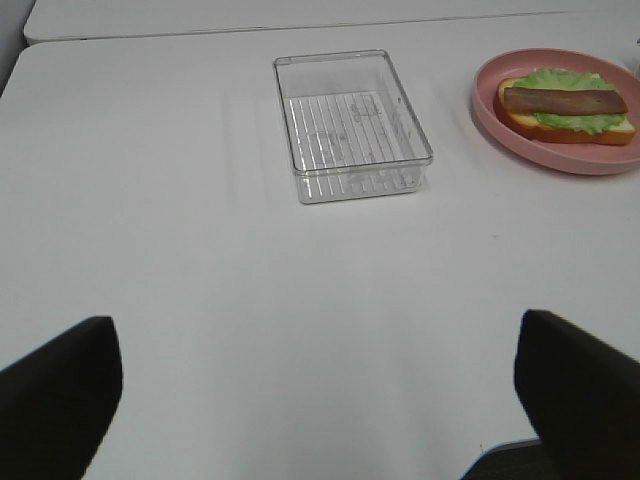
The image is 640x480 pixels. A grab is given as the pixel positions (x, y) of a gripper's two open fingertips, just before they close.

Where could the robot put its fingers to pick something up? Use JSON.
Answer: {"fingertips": [[276, 149], [298, 146]]}

